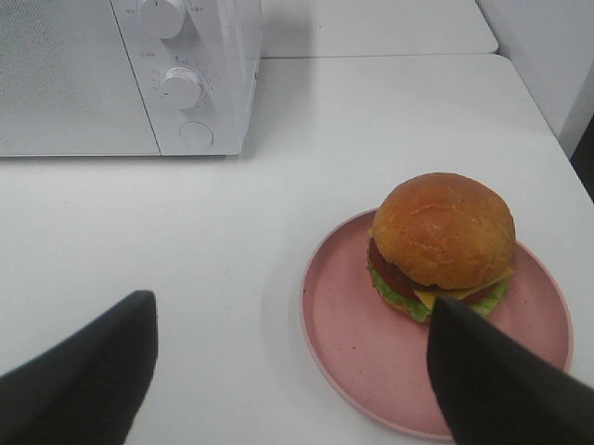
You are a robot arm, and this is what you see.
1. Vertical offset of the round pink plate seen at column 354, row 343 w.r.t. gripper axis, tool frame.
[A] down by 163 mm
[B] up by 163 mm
A
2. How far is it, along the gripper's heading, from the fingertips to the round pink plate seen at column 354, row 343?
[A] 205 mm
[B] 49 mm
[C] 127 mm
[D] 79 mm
A
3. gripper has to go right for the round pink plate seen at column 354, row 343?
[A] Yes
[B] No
A
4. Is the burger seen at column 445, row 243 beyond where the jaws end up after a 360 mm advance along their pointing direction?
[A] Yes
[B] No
B
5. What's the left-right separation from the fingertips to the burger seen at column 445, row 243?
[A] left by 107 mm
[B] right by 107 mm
B
